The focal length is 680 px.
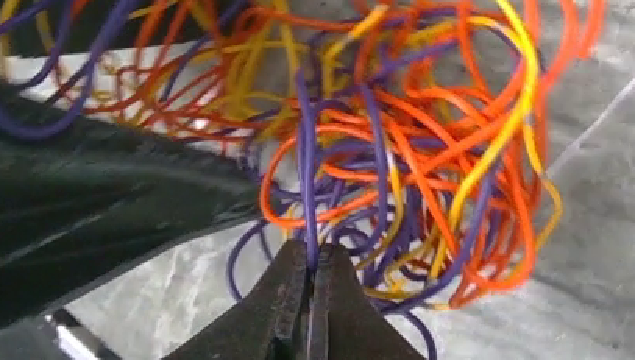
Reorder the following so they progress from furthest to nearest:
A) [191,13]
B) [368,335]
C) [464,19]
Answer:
[191,13] → [464,19] → [368,335]

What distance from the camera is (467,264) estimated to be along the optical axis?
155 millimetres

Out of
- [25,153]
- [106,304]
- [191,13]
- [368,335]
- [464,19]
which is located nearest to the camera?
[368,335]

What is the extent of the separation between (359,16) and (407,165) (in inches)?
2.29

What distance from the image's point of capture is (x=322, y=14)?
20.1cm

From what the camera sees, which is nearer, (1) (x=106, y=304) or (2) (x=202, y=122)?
(2) (x=202, y=122)

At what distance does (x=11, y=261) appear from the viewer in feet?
0.511

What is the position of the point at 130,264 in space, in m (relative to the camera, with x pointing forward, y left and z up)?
(0.170, 0.046, -0.021)

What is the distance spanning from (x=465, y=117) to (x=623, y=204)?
4.3 centimetres

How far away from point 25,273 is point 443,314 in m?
0.110

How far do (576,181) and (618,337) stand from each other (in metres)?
0.040

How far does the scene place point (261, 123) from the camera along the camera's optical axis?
208 mm

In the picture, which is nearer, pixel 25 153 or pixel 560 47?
pixel 25 153

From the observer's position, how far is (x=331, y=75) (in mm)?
190

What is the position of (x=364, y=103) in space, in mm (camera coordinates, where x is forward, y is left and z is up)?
(165, -12, 19)

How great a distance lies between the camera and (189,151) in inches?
6.07

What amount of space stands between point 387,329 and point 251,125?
12.4 cm

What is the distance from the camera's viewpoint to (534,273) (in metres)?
0.174

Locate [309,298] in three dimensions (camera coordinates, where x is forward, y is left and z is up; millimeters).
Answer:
(108, 1, -19)

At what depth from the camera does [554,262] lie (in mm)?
171

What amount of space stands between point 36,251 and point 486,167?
10.4 centimetres

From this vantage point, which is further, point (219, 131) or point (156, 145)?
point (219, 131)

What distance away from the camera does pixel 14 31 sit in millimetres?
200
